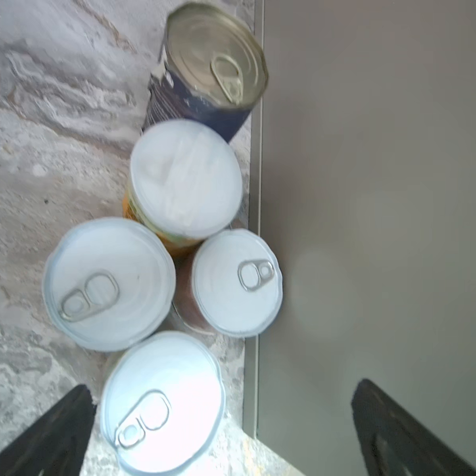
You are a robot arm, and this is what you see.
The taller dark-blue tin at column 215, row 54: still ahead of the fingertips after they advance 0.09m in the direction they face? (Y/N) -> Y
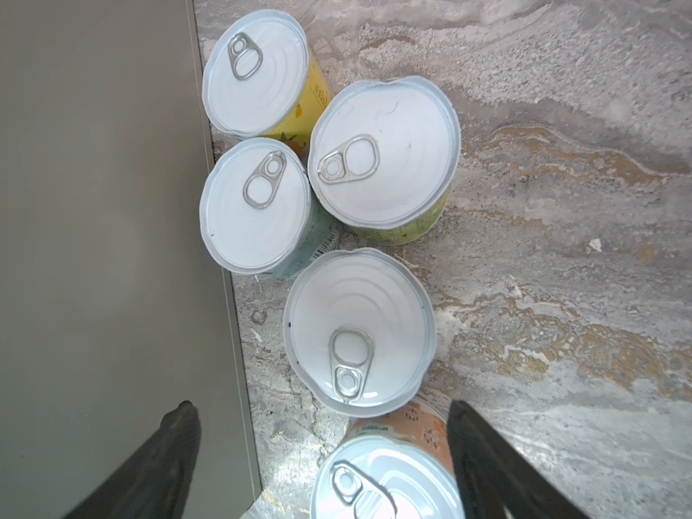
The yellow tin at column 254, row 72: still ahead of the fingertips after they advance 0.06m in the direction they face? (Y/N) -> Y
